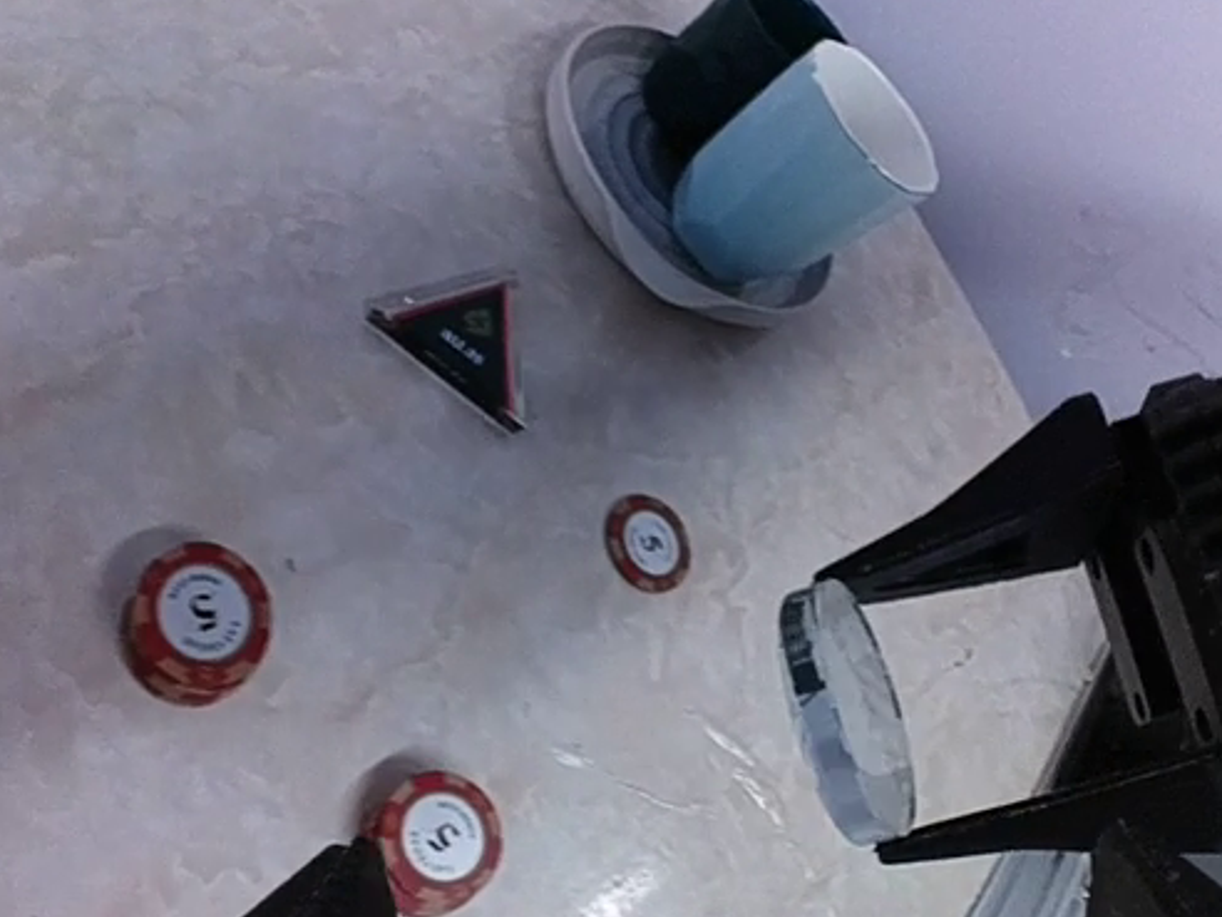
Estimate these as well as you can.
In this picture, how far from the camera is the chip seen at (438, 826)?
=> 23.1 cm.
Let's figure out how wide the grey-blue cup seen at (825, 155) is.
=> 7.7 cm.
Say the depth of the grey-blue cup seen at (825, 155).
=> 34.2 cm.
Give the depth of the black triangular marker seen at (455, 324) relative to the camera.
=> 31.2 cm.
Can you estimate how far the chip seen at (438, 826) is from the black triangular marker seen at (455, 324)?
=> 17.7 cm.
